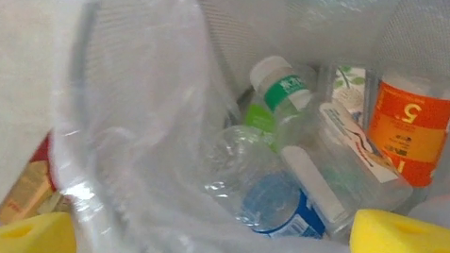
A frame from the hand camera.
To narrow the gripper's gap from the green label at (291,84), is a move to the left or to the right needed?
right
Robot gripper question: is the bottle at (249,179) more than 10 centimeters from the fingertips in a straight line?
yes
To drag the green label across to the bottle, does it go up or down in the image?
down
